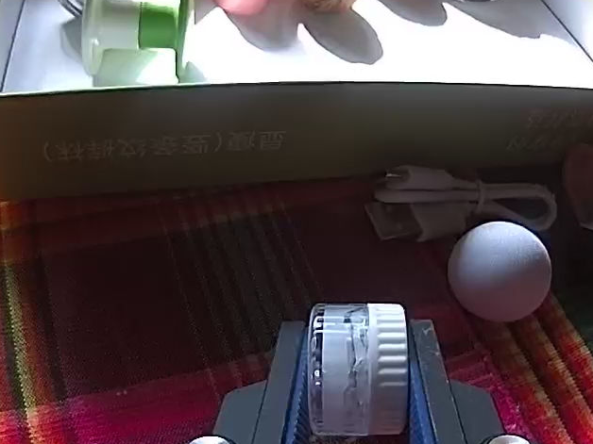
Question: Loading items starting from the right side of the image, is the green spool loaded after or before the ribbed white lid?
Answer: after

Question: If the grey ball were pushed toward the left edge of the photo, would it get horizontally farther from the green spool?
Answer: no

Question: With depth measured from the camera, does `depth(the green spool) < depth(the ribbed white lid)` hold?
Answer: no

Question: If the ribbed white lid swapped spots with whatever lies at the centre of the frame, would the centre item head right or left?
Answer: right

